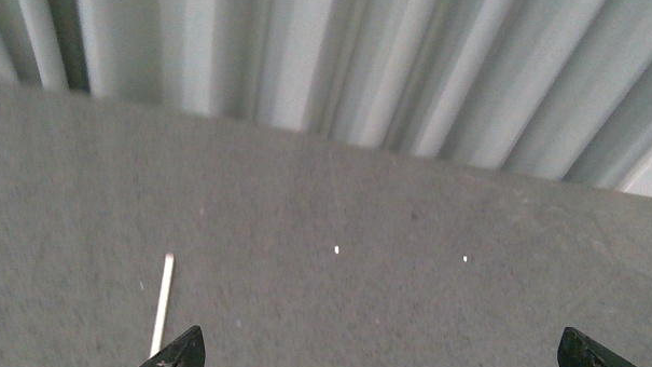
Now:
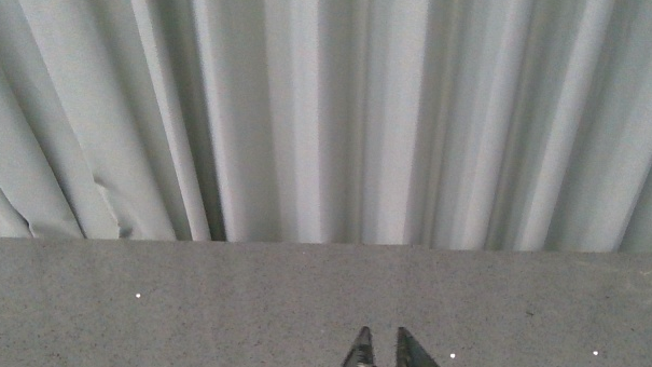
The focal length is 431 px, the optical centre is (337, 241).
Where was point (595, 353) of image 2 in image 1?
[465, 258]
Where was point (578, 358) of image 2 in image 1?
[449, 262]
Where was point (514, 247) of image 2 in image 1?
[409, 151]
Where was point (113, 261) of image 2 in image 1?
out of view
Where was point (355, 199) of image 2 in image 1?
[253, 70]
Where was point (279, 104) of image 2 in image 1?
out of view
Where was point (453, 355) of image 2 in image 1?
[337, 249]
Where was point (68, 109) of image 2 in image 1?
out of view
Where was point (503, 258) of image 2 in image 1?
[398, 160]
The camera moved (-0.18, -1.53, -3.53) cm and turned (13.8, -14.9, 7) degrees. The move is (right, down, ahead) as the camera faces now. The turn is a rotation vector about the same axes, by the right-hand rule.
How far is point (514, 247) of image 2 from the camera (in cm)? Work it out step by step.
Match in image 1: (409, 151)
Lens distortion: small
Without the rotation = (409, 151) rotated by (-13.8, 14.9, -7) degrees = (523, 238)
Disparity in x = 523 - 514 = 9 px, too small to triangulate
Estimated depth ~ 70.2 cm
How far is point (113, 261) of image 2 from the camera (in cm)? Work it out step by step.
Match in image 1: out of view, so can't triangulate
Estimated depth ~ 63.7 cm
